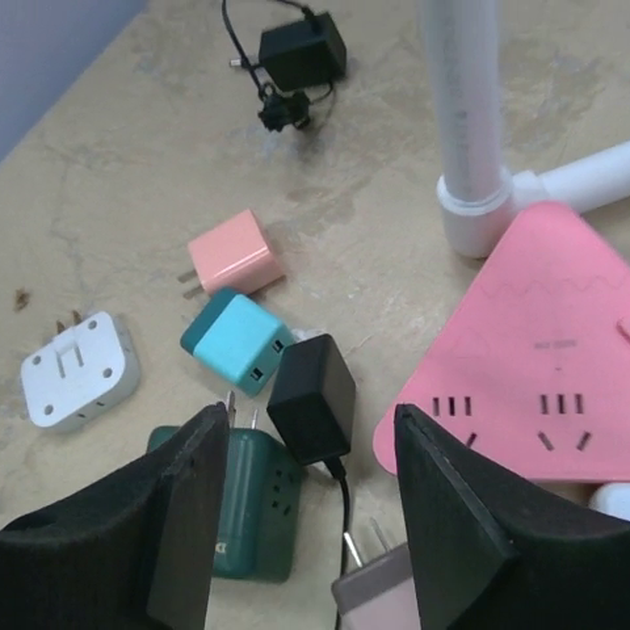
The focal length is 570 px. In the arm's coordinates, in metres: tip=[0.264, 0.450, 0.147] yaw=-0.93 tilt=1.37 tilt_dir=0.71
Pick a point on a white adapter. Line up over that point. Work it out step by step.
White adapter: pixel (82, 370)
Spot straight below the gripper: (403, 521)
Gap right in the picture ≈ -0.169 m
Gap up in the picture ≈ 0.088 m
Picture right, in the arm's axes = (cos(yaw), sin(yaw)) = (cos(-0.93), sin(-0.93)) = (0.598, -0.802)
Picture up, in the arm's axes = (-sin(yaw), cos(yaw)) = (0.802, 0.598)
Move = gap right × picture right + gap up × picture up = -0.169 × (0.598, -0.802) + 0.088 × (0.802, 0.598) = (-0.030, 0.188) m
New position = tip + move = (0.264, 0.450) + (-0.030, 0.188) = (0.234, 0.638) m
Length of the move = √((-0.030)² + 0.188²) = 0.190 m
Already lined up (within 0.02 m)? 0.190 ≥ 0.02, so no
